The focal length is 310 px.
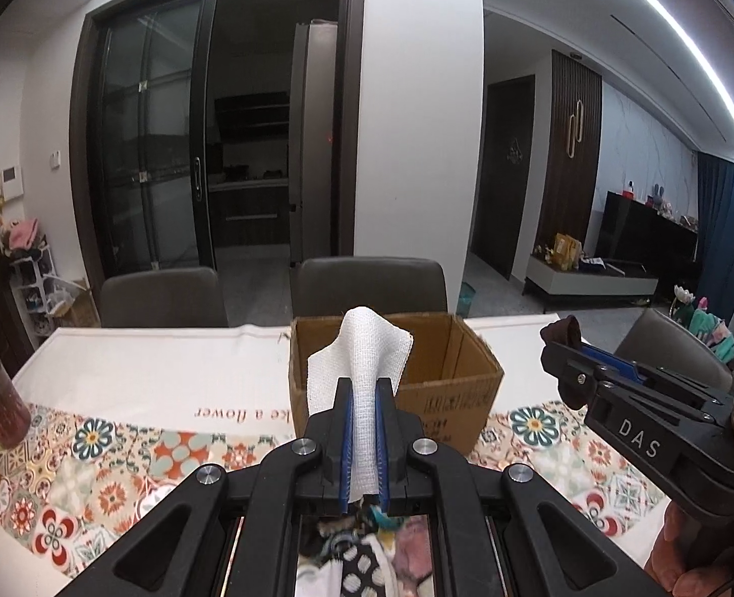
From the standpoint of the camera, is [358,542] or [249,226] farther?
[249,226]

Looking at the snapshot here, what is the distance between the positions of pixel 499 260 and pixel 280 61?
323.8 cm

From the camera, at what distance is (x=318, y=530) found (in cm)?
25.1

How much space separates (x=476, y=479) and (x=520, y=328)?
731mm

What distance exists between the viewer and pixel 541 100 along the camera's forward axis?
2013 mm

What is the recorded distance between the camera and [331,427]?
0.086 metres

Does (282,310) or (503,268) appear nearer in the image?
(282,310)

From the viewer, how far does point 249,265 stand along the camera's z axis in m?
2.932

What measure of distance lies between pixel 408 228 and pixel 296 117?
0.820m

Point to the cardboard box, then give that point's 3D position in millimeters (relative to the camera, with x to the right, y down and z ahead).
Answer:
[447, 384], at (82, 86, 300)

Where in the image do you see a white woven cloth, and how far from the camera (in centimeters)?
(361, 353), 12.7 centimeters

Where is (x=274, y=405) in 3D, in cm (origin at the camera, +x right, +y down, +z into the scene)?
(-14.6, 16.9, 45.6)

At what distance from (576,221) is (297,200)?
2.493m

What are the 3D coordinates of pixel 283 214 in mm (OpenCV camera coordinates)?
(-905, -916, 3203)

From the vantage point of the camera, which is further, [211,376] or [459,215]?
[459,215]

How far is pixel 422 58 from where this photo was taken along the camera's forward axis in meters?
1.090

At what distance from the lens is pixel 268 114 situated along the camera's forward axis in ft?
9.471

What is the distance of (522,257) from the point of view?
8.759 feet

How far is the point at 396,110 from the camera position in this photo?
1202 mm
